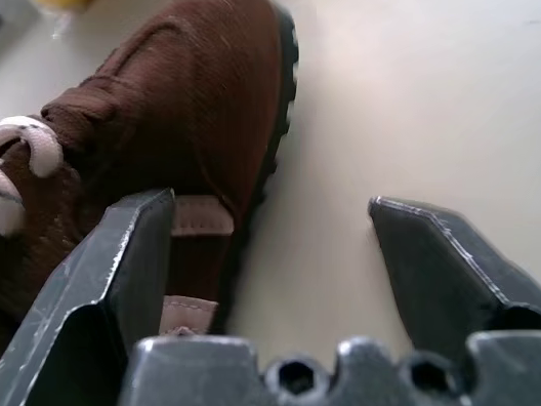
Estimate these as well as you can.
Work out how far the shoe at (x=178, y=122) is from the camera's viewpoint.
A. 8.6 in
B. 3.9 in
B
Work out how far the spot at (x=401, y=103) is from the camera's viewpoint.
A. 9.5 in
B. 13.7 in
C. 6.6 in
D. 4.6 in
D
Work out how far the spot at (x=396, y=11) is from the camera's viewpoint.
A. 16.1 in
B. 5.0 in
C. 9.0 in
B
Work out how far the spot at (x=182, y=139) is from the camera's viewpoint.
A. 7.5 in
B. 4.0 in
B
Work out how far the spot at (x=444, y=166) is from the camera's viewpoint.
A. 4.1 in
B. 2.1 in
A
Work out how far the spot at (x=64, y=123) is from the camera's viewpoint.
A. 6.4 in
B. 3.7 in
B
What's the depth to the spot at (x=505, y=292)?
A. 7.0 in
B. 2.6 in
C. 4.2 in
B
